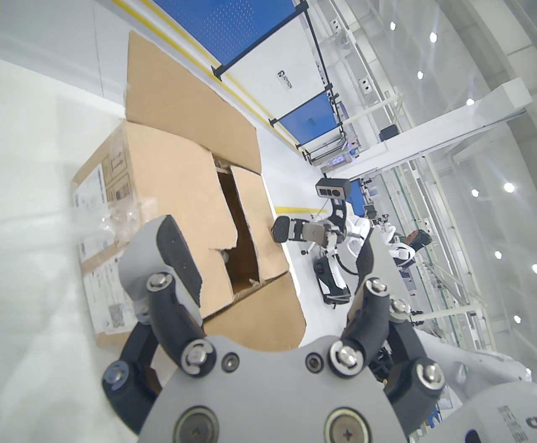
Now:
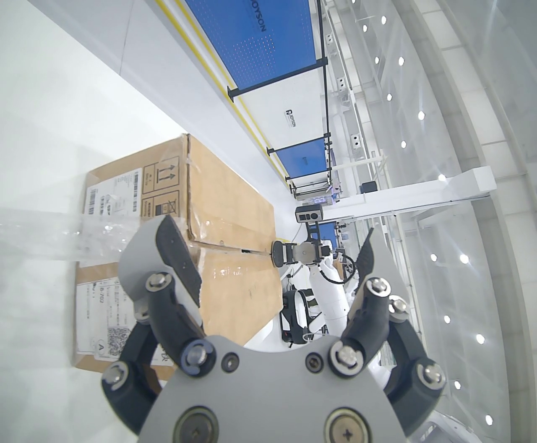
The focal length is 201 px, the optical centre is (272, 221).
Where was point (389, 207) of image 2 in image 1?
[416, 149]
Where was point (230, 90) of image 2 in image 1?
[215, 70]
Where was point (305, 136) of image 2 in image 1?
[306, 95]
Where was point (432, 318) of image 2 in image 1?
[481, 256]
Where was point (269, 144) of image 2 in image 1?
[271, 114]
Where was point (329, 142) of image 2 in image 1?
[334, 95]
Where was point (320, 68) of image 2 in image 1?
[301, 14]
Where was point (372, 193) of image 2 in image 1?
[394, 138]
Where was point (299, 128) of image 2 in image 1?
[296, 88]
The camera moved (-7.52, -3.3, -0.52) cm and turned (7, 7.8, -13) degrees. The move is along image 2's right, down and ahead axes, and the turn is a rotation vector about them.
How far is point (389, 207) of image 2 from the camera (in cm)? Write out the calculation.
In image 1: (416, 149)
Lens distortion: small
Without the rotation = (416, 149) rotated by (-7, -7.8, 13) degrees = (384, 208)
Disparity in x = 384 - 389 = -5 px, too small to triangulate
Depth ≈ 571.1 cm
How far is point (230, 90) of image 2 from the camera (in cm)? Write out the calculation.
In image 1: (215, 70)
Lens distortion: too large to triangulate
Depth ≈ 232.3 cm
